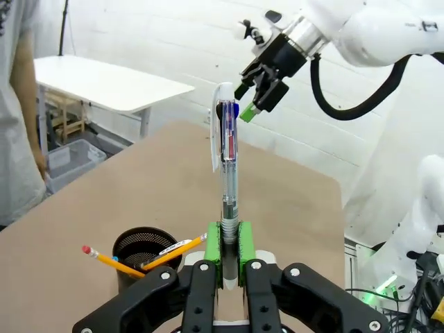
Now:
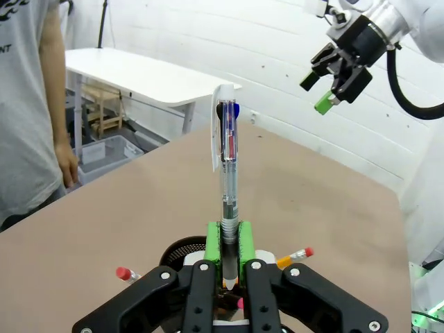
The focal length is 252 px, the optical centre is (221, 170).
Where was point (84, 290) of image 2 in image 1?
[65, 277]
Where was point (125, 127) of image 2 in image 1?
[87, 130]
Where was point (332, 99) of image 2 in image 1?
[254, 109]
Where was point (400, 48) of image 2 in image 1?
[320, 58]
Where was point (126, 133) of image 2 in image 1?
[89, 136]
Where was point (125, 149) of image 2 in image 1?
[88, 152]
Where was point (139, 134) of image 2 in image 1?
[102, 136]
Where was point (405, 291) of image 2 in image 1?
[338, 269]
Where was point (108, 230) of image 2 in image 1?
[79, 229]
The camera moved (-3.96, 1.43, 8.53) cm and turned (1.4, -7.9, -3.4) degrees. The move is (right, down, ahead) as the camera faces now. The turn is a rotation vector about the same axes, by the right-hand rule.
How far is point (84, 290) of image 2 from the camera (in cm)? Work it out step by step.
Same point in image 1: (65, 277)
Lens distortion: too large to triangulate
Depth: about 23.8 cm
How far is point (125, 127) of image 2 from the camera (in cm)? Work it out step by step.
Same point in image 1: (87, 130)
Lens distortion: too large to triangulate
Depth: about 219.7 cm
